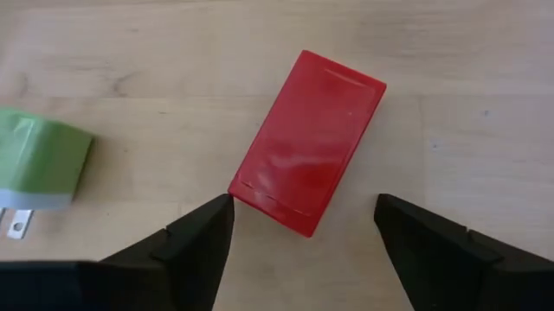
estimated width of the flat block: 1.2 inches
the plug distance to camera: 3.9 inches
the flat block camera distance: 3.5 inches
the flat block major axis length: 2.1 inches
